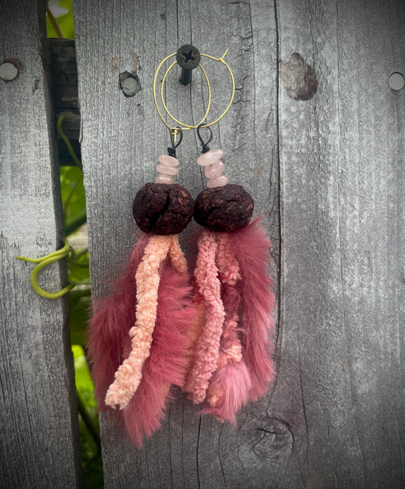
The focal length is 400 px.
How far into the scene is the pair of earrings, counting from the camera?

About 13.6 centimetres.

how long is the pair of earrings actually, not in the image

About 13.2 centimetres.

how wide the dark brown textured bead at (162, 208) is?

About 1.9 centimetres.

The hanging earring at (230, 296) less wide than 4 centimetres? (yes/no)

Yes.

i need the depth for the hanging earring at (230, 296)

About 14.1 centimetres.

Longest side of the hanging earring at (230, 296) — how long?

About 12.4 centimetres.

